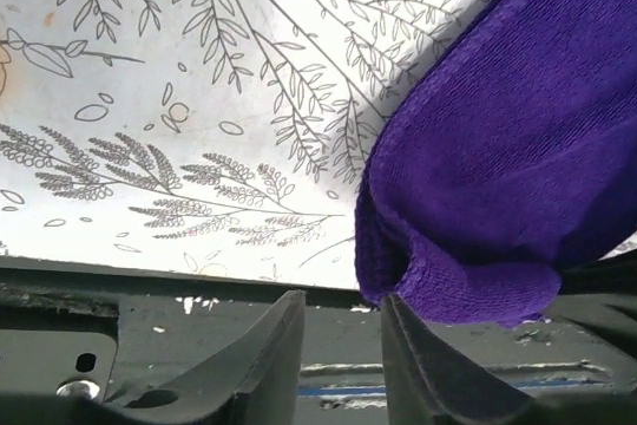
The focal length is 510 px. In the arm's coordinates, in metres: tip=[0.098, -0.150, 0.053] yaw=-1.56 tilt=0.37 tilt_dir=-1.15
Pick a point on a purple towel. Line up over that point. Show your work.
Purple towel: pixel (634, 58)
Going straight down, the gripper lands at: (296, 199)
Error right in the image: about 0.127 m
Error up in the image: about 0.040 m
Image right, in the arm's axes = (cos(yaw), sin(yaw)) = (cos(-1.56), sin(-1.56)) = (0.011, -1.000)
Image up, in the arm's axes = (-sin(yaw), cos(yaw)) = (1.000, 0.011)
Move = error right * image right + error up * image up = 0.127 * (0.011, -1.000) + 0.040 * (1.000, 0.011) = (0.041, -0.127) m
Target = tip + move = (0.098, -0.150) + (0.041, -0.127) = (0.139, -0.277) m
Length of the move = sqrt(0.041^2 + (-0.127)^2) = 0.133 m
Already lined up (within 0.02 m)? 0.133 >= 0.02, so no
